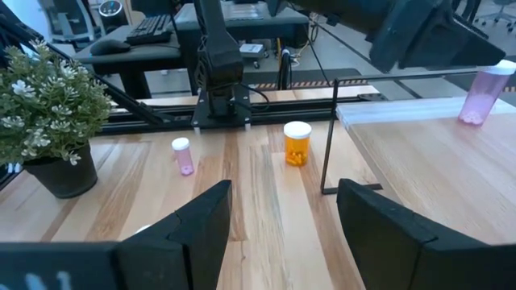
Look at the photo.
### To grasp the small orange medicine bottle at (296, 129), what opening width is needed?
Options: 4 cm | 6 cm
4 cm

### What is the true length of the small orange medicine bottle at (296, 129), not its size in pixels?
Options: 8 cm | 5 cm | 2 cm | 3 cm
8 cm

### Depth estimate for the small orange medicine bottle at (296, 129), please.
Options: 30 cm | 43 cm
43 cm

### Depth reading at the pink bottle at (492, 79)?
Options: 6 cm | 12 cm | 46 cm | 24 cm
24 cm

